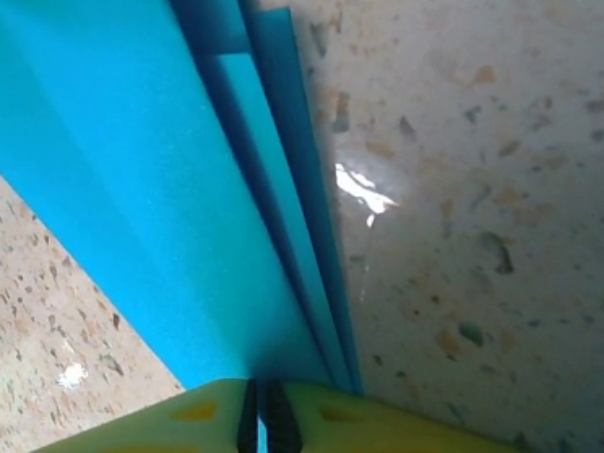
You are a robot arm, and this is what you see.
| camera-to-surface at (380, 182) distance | 7.1 centimeters |
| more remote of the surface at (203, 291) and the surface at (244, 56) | The surface at (203, 291) |
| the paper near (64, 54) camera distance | 9.1 centimeters |
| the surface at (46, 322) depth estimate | 13.9 centimeters |
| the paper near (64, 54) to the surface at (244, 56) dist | 3.5 centimeters |
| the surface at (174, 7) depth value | 7.6 centimeters |
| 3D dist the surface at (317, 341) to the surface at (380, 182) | 2.5 centimeters |
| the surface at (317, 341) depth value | 8.4 centimeters |
